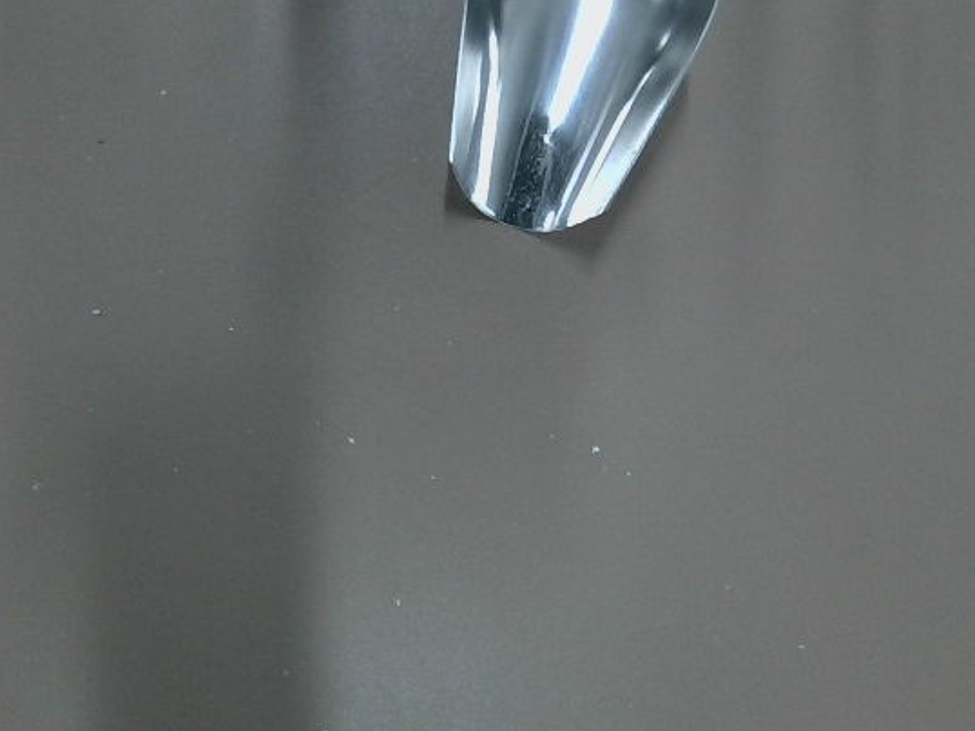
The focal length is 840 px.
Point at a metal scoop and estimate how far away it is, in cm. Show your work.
Location: (577, 62)
Endpoints: (460, 49), (684, 79)
Span in pixels = sqrt((684 - 460)^2 + (79 - 49)^2) = 226 px
Actual span: about 9.2 cm
Depth = focal length * actual span / span in pixels = 840 * 9.2 / 226 = 34.2 cm
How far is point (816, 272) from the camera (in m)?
0.366
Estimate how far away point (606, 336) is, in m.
0.361
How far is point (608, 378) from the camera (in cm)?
36.0
